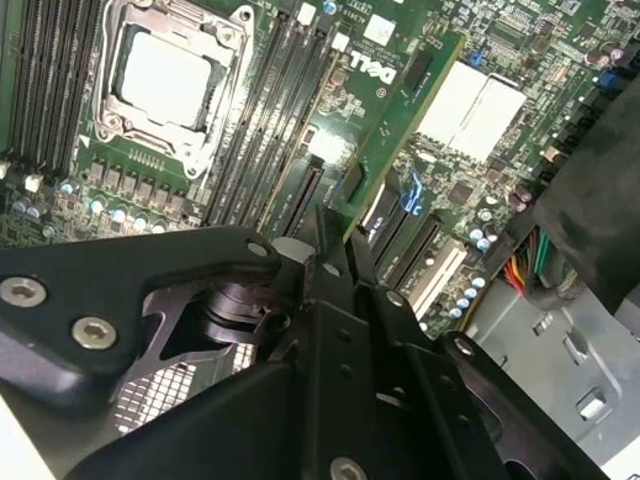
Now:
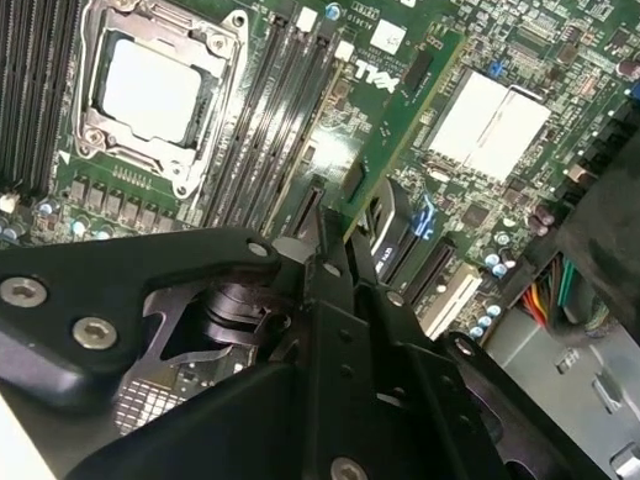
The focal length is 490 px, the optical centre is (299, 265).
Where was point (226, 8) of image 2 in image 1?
[234, 3]
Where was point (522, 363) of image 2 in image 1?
[503, 330]
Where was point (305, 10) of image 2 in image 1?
[305, 5]
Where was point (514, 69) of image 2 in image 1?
[493, 59]
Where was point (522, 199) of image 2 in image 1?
[502, 178]
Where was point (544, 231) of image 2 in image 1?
[522, 207]
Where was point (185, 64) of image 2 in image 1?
[197, 55]
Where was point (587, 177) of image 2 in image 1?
[560, 157]
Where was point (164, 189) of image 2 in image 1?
[176, 170]
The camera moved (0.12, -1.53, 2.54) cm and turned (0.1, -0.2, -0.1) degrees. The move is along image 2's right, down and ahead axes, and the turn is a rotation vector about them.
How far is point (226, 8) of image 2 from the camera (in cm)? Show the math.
Match in image 1: (234, 3)
Lens distortion: small
Corrected for the turn = (234, 3) rotated by (-0.1, 0.2, 0.1) degrees = (236, 4)
Disparity in x = 236 - 226 = 10 px
Pixels from centre = 236 - 299 = -63 px
Depth = (focal length · move right - pixels from centre · move ahead) / disparity = (490 · 0.12 - (-63) · 2.54) / 10 = (58.8 - (-160.02)) / 10 = 218.82 / 10 = 21.9 cm
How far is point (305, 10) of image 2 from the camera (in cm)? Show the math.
Match in image 1: (305, 5)
Lens distortion: small
Corrected for the turn = (305, 5) rotated by (-0.1, 0.2, 0.1) degrees = (307, 6)
Disparity in y = 6 - 10 = -4 px, too small to triangulate
Estimated depth ≈ 20.7 cm
